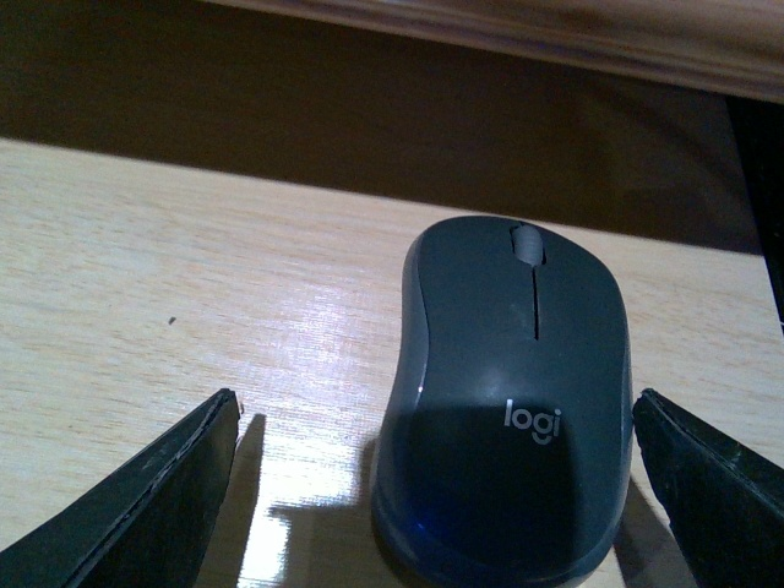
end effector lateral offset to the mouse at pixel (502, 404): 1.4 centimeters to the right
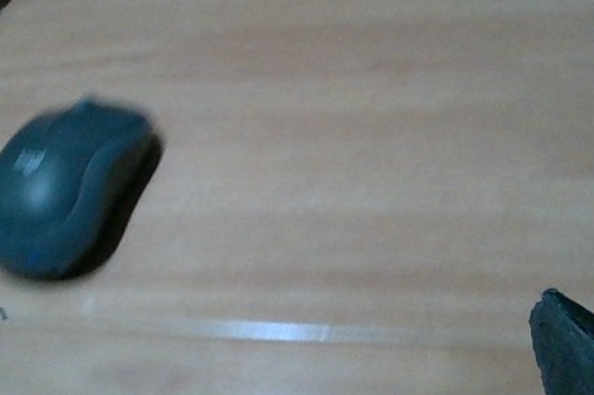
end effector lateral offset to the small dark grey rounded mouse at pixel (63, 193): 6.3 centimeters to the left
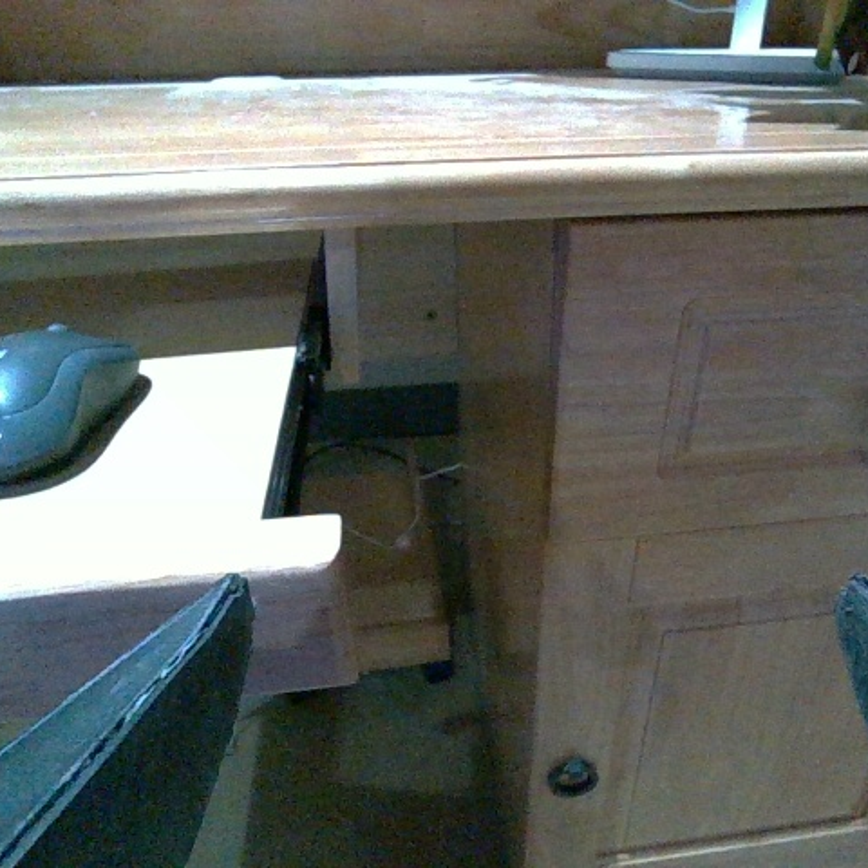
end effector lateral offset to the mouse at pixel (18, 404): 16.4 centimeters to the left
